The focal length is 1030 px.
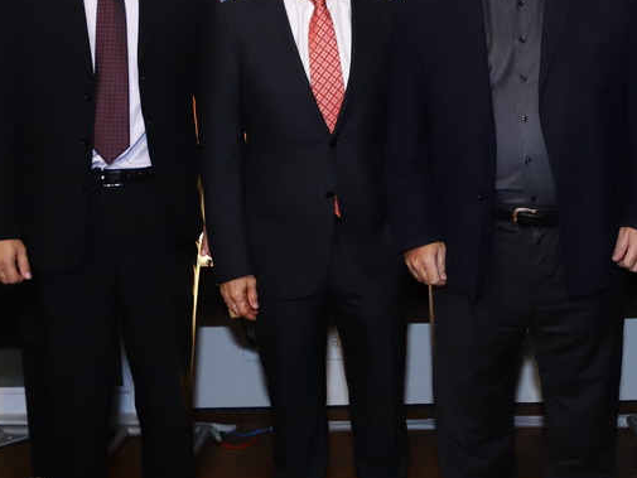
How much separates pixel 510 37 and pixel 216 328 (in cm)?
188

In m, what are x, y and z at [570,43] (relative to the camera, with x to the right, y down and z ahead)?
(0.57, -0.45, 2.27)

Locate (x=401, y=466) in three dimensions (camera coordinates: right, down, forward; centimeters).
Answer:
(22, 58, 268)

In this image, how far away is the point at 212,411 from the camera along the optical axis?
3947 mm

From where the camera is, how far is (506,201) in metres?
2.40

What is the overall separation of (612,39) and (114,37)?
1178 mm

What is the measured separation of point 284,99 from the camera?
8.01 ft

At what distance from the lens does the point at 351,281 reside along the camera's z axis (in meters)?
2.52

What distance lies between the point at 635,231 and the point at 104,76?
1.30 m

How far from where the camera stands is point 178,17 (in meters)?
2.55

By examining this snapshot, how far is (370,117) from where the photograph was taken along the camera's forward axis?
2469 mm

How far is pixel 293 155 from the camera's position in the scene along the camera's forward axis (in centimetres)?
247

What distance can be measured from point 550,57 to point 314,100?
56 centimetres

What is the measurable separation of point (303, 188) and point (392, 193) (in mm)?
210

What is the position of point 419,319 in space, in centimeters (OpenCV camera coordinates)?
(37, 29, 376)

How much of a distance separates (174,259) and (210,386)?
138 centimetres

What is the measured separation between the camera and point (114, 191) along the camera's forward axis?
8.34 feet

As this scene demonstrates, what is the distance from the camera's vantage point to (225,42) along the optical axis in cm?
248
